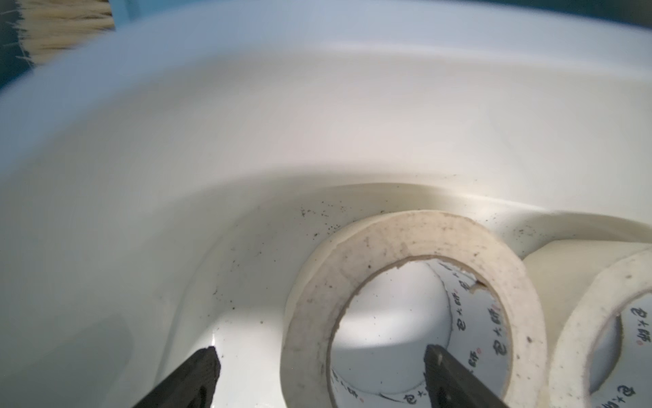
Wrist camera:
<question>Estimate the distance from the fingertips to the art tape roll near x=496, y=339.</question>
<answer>about 8.2 centimeters</answer>
